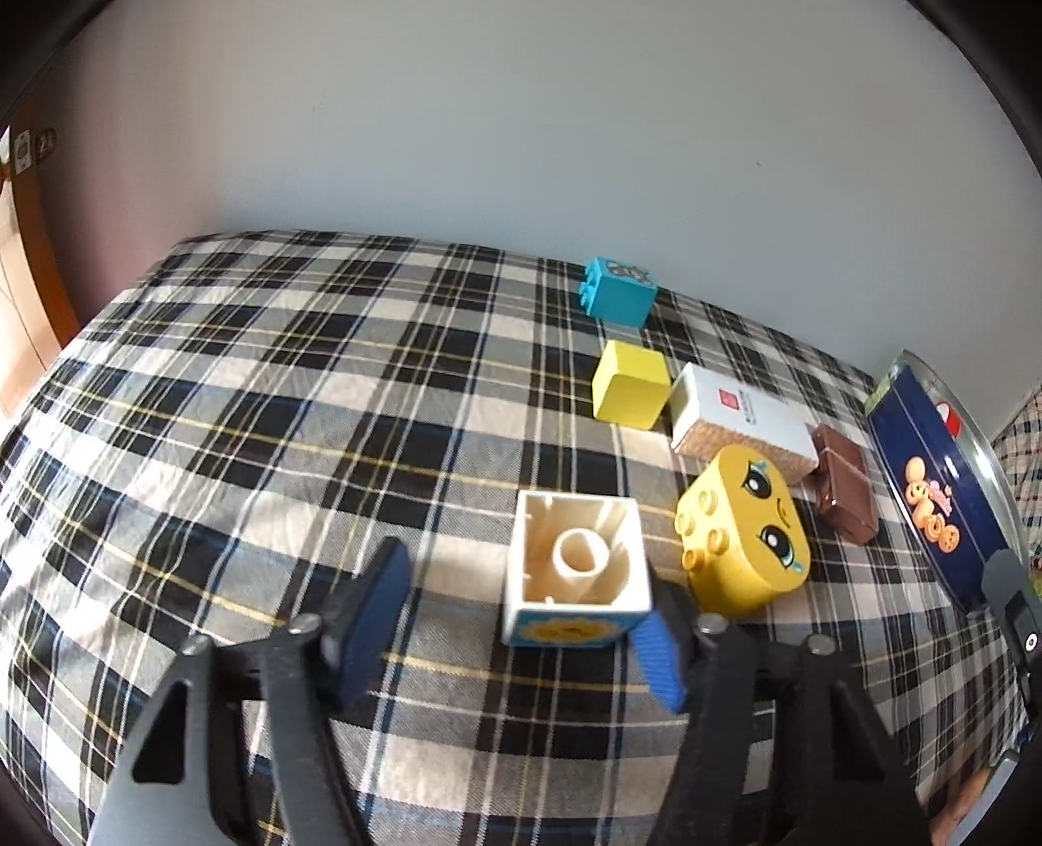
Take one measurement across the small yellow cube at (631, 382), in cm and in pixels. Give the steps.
Real span ~ 3.6 cm
Edge pixels: (621, 424), (640, 347)
Span in the image = sqrt((640 - 621)**2 + (424 - 347)**2) = 79 px
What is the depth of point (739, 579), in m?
0.107
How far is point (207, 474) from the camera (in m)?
0.123
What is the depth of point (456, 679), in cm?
9.9
